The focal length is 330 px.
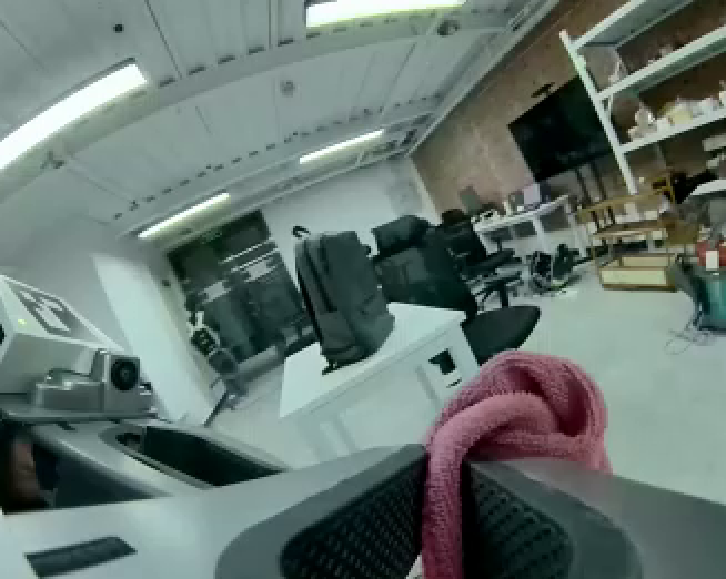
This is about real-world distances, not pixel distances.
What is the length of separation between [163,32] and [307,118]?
7.752 ft

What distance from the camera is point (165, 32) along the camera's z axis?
1750mm

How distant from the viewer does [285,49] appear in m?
2.406

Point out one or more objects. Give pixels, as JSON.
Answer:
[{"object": "cloth", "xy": [511, 418]}]

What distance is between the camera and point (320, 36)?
2.411 meters

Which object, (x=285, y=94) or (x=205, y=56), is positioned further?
(x=285, y=94)

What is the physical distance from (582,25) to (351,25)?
2346 mm

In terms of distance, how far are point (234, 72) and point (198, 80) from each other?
294mm

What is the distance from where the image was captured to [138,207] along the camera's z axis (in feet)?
12.929

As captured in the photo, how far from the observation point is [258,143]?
13.315 feet

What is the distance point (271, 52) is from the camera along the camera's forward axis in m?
2.403

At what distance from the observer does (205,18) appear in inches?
71.04

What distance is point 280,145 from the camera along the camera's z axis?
14.360 ft

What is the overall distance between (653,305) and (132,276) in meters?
5.069

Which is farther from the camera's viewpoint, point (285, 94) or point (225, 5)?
point (285, 94)

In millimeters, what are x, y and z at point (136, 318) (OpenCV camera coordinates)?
(-2698, 345, 3789)

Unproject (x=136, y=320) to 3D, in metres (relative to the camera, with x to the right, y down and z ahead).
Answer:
(-2.700, 0.371, 3.789)
